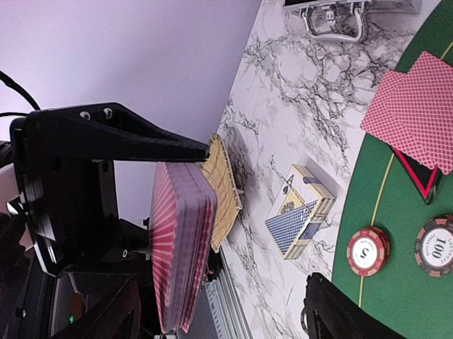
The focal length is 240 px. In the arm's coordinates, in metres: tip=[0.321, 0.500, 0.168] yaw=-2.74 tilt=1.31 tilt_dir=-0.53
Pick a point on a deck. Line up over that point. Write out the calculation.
Deck: at (180, 247)
Spot straight below the gripper: (223, 291)
Offset right in the image ≈ 0.023 m (measured parallel to the ground, though from here the point appears left of the landing spot)
Offset up in the image ≈ 0.016 m
Image right, in the arm's axes = (cos(yaw), sin(yaw)) = (cos(-2.74), sin(-2.74)) = (-0.920, -0.391)
Image up, in the arm's axes = (-sin(yaw), cos(yaw)) = (0.391, -0.920)
Move = offset right * image right + offset up * image up = 0.023 * (-0.920, -0.391) + 0.016 * (0.391, -0.920) = (-0.015, -0.024) m
New position = tip + move = (0.321, 0.500) + (-0.015, -0.024) = (0.306, 0.476) m
Distance to move = sqrt((-0.015)^2 + (-0.024)^2) = 0.028 m
Lined up already (within 0.02 m)? 0.028 >= 0.02, so no
